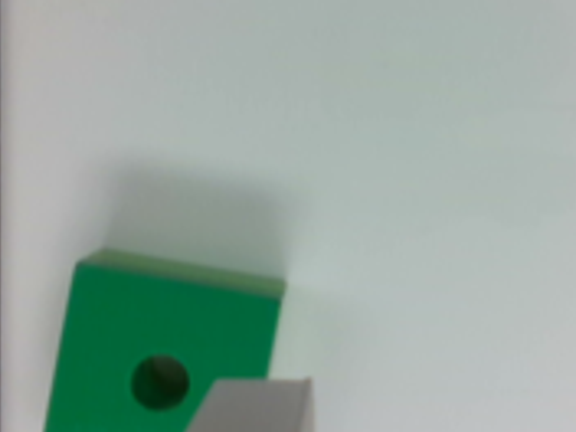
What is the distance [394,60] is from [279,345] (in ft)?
0.32

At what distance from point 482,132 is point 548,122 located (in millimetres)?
21

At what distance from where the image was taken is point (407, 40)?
308mm

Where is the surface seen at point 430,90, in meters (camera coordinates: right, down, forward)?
(0.044, -0.039, 0.309)

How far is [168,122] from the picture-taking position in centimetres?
31.6

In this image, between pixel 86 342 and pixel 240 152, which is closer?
pixel 86 342

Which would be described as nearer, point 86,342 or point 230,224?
point 86,342

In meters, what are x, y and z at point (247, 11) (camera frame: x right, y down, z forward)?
(-0.013, -0.064, 0.311)

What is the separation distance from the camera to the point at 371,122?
0.31 m

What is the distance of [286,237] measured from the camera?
1.042 ft

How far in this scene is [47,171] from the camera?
1.054ft

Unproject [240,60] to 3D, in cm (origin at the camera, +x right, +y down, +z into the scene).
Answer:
(-1.5, -4.9, 31.2)

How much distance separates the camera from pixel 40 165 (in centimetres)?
32.1

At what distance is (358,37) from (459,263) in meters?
0.08

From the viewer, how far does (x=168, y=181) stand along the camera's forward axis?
319 mm

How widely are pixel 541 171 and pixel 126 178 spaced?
0.428 feet

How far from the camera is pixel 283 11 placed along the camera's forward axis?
0.31m

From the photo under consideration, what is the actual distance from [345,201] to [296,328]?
0.04 m

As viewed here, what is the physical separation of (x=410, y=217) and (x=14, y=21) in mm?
137

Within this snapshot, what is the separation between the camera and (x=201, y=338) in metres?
0.29
